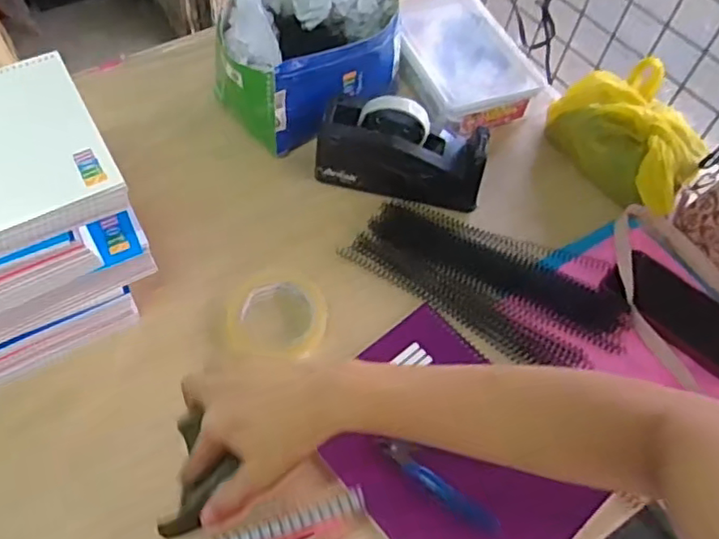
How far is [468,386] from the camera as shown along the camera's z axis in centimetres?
40.8

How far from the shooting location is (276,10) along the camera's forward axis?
2.772ft

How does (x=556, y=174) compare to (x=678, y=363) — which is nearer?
(x=678, y=363)

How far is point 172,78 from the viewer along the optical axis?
33.71 inches

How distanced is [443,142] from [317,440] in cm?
48.2

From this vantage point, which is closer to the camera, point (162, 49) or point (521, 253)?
point (521, 253)

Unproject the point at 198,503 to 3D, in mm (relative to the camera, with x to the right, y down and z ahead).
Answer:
(-112, 161, 438)

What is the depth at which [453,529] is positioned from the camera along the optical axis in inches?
23.77

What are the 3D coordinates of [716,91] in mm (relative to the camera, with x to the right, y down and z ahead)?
(422, -215, 783)

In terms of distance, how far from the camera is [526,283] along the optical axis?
0.76 meters

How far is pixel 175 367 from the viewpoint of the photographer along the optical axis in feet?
2.08

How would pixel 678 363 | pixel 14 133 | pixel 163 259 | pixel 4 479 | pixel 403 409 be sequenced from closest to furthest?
pixel 403 409 → pixel 14 133 → pixel 4 479 → pixel 678 363 → pixel 163 259

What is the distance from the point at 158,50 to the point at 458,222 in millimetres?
526

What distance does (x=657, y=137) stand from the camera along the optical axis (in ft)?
2.53

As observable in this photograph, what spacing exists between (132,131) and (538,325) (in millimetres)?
571

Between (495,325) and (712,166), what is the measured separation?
0.34 metres

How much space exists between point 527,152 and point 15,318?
0.68 metres

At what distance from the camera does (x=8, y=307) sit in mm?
562

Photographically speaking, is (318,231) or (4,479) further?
(318,231)

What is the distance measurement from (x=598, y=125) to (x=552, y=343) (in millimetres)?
281

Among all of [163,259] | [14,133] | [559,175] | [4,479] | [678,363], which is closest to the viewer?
[14,133]

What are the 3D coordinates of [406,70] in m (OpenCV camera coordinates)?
(0.069, -0.297, 0.926)

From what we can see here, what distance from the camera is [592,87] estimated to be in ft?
2.69
